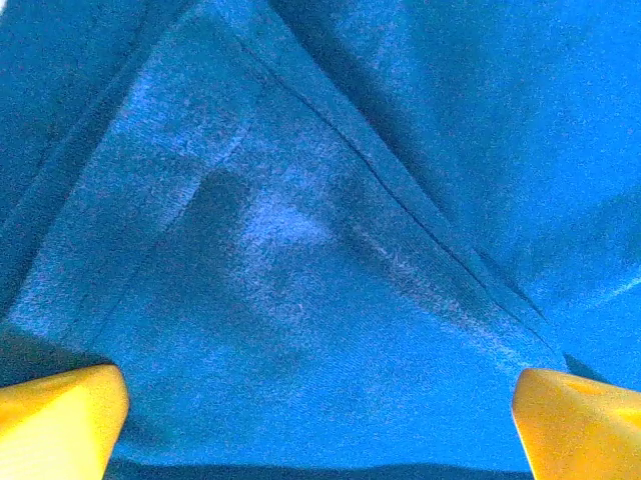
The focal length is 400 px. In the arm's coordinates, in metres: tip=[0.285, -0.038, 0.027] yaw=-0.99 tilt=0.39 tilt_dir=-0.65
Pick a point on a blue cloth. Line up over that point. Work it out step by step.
Blue cloth: at (324, 217)
Spot straight below the gripper: (300, 357)
Gap right in the picture: about 0.006 m
Gap up in the picture: about 0.038 m
Picture right, in the arm's axes = (cos(yaw), sin(yaw)) = (cos(-0.99), sin(-0.99)) = (0.549, -0.836)
Picture up, in the arm's axes = (-sin(yaw), cos(yaw)) = (0.836, 0.549)
Move = gap right * picture right + gap up * picture up = 0.006 * (0.549, -0.836) + 0.038 * (0.836, 0.549) = (0.035, 0.016) m
Target = tip + move = (0.285, -0.038) + (0.035, 0.016) = (0.320, -0.022) m
Distance to move = sqrt(0.035^2 + 0.016^2) = 0.038 m
Lined up before moving (within 0.02 m)? 0.038 >= 0.02, so no
